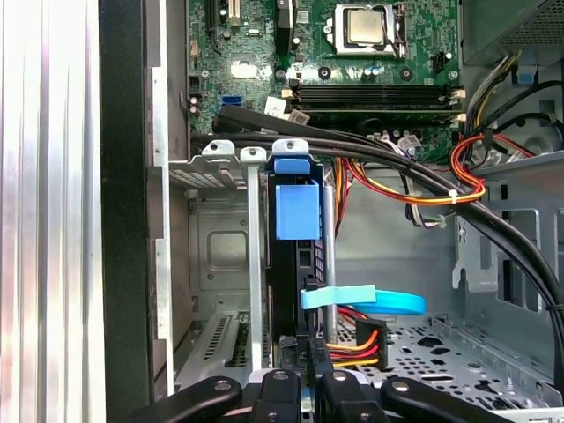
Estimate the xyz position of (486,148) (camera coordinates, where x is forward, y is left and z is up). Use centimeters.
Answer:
(28.0, -16.6, 5.5)

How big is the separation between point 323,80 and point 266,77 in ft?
0.167

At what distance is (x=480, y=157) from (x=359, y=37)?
0.153 metres

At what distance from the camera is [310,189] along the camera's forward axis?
166 millimetres

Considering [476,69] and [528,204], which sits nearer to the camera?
[528,204]

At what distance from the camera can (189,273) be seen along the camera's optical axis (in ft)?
1.004

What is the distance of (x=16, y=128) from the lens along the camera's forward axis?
31.2 centimetres

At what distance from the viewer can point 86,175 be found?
0.315m

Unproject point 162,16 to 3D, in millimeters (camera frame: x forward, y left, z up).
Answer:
(155, 54, 90)

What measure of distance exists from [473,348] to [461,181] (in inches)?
4.93

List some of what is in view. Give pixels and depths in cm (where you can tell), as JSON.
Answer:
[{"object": "disk", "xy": [299, 265], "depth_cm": 17.0}, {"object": "metal drive cage", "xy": [225, 256], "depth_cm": 31.8}, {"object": "blue data cable", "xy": [360, 299]}]

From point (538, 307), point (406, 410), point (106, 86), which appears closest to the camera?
point (406, 410)

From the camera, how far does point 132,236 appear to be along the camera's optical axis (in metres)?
0.146

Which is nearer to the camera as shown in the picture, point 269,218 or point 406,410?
point 406,410

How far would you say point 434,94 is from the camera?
0.998 ft

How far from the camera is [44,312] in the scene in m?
0.312

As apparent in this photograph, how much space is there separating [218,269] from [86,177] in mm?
147

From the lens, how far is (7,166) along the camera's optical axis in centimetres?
31.1
